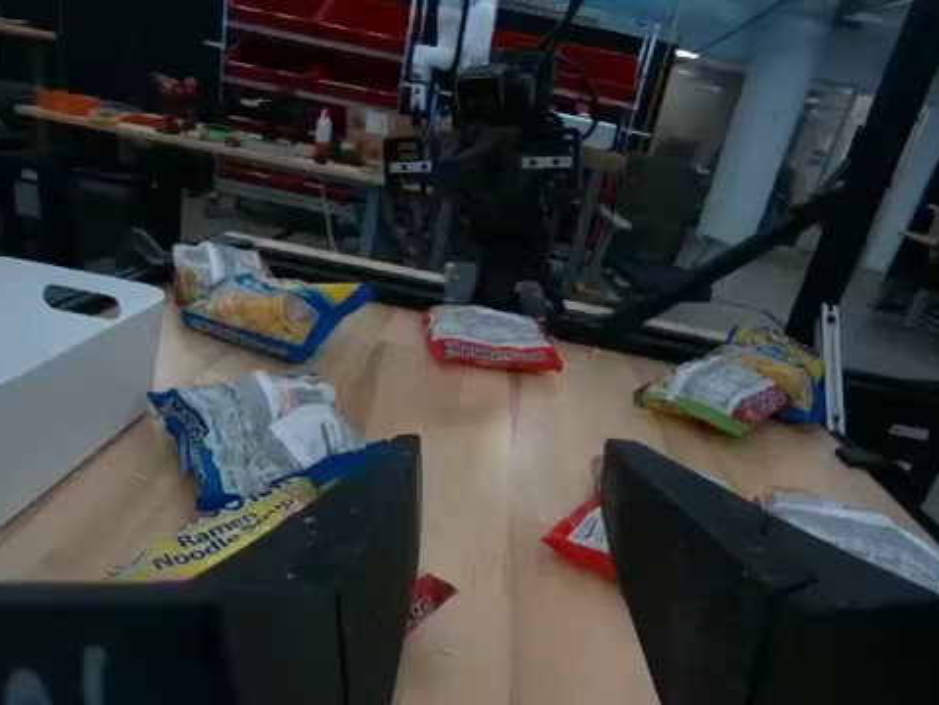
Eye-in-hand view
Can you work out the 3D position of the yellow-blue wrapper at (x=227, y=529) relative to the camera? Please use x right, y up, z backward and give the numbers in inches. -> [-4.3, -3.1, -11.4]
